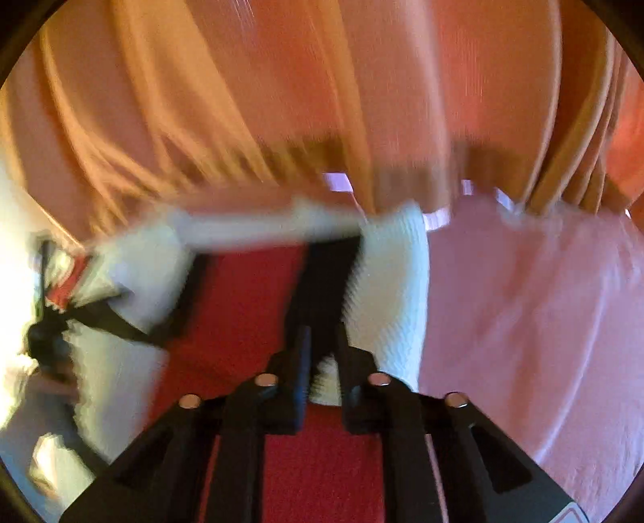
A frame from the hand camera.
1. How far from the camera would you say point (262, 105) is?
Approx. 24.9 cm.
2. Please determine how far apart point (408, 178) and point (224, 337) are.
Approx. 22.0 cm.
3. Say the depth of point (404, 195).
Approx. 23.7 cm.
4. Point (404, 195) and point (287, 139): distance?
Approx. 16.0 cm.
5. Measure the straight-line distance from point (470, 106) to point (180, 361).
Approx. 37.5 cm.
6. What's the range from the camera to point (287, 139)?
Approx. 28.4 cm.
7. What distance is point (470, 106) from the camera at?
Approx. 19.1 cm.
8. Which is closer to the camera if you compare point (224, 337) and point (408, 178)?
Point (224, 337).
